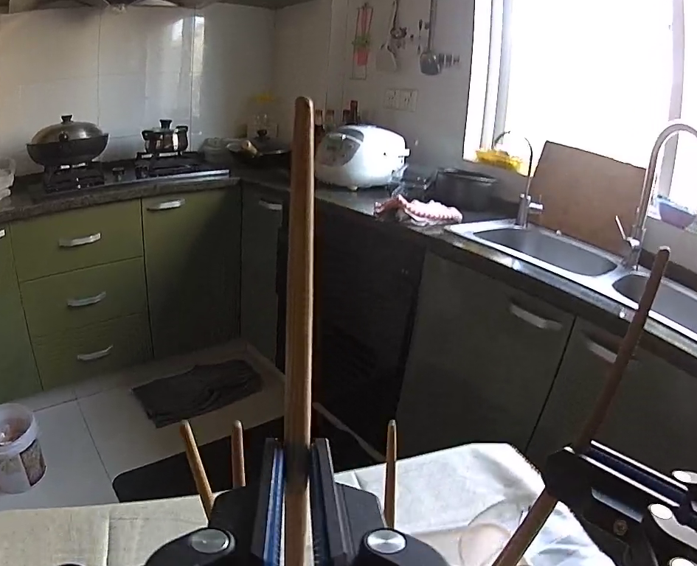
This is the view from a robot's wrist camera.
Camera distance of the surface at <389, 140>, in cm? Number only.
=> 154.0
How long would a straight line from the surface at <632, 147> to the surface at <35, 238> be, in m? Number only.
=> 1.949
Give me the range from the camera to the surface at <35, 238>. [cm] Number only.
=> 122.0
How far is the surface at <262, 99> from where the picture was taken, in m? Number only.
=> 2.156
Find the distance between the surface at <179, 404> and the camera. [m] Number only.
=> 1.570
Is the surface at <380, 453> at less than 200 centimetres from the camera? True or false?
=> True
